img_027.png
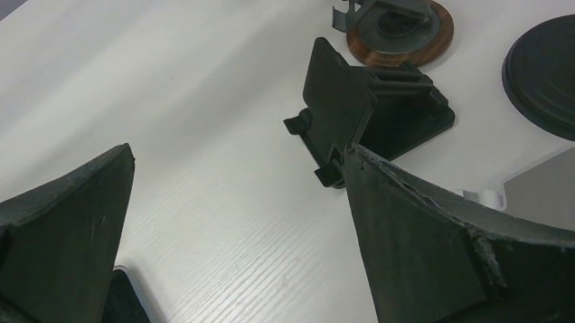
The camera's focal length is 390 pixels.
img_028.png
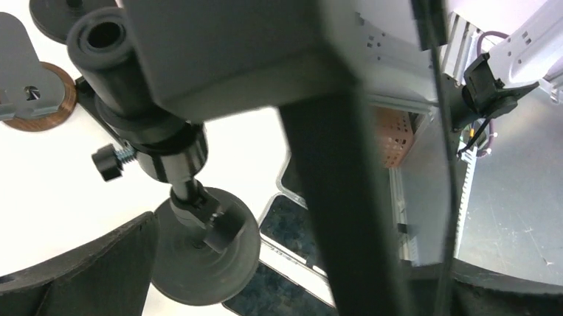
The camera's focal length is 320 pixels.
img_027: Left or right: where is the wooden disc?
Right

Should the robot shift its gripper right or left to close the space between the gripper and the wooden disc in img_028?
Left

